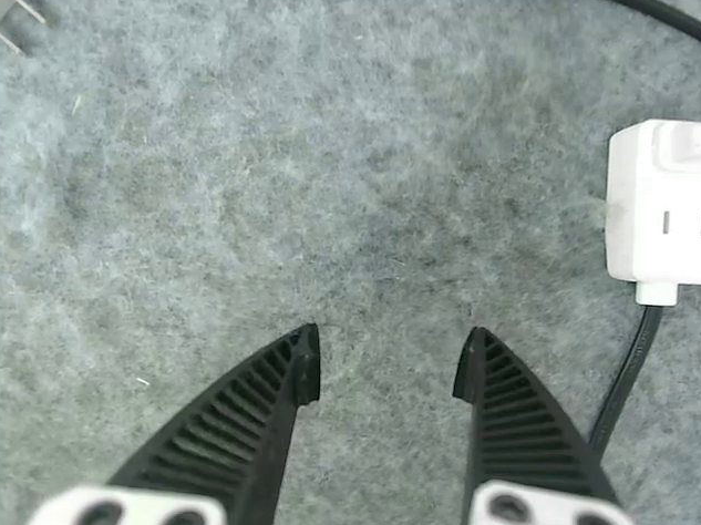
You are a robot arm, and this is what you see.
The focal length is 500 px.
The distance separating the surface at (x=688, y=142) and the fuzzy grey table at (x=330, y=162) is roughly 0.108 meters.
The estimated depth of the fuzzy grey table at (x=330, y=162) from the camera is 0.166 meters.
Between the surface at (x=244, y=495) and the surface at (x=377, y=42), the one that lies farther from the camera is the surface at (x=377, y=42).
